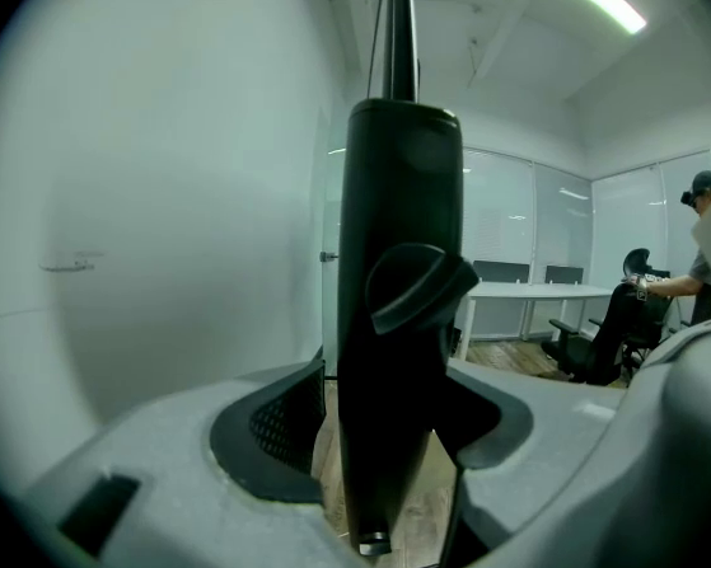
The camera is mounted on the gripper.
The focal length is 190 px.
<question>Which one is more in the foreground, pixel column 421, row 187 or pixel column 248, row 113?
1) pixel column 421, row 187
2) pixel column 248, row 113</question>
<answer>1</answer>
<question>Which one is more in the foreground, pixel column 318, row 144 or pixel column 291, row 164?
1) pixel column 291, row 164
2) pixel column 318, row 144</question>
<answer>1</answer>
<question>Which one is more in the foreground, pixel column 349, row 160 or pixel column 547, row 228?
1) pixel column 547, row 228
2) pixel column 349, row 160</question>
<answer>2</answer>
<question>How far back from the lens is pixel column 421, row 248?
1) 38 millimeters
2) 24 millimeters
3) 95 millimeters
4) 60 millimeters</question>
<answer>4</answer>
